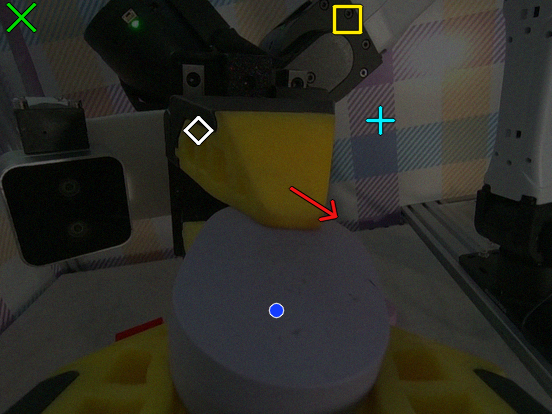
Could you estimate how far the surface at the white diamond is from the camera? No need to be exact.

~10 cm

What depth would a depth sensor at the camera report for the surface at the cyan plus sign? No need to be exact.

~65 cm

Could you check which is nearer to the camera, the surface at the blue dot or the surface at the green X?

the surface at the blue dot

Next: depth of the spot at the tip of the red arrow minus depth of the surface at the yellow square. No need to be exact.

~52 cm

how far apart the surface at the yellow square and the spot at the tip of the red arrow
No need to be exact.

~54 cm

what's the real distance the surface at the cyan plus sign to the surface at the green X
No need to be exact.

~67 cm

